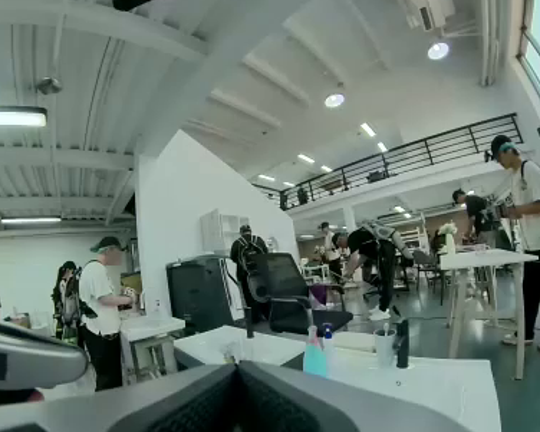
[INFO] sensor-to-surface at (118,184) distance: 3.2 m
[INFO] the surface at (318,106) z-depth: 6.8 m
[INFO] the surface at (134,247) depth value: 4.1 m
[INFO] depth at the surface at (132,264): 4.1 m
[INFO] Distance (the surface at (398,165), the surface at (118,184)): 6.9 m
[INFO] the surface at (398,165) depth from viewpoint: 6.0 m
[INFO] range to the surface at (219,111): 6.3 m
